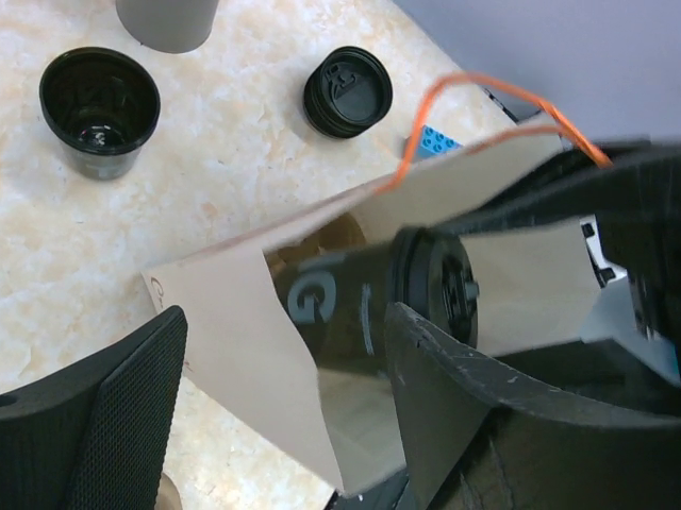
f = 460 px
Q: Gripper needs to go left or right to reach the black cup at x=97, y=87? Answer in JSON.
A: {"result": "left"}
Q: How much approach distance remains between the fingertips and the paper bag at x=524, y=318? Measure in cm. Answer in JSON.
A: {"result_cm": 6.0}
Q: Is the gripper currently to the right of the paper bag, so that it must move left? Answer in JSON.
A: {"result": false}
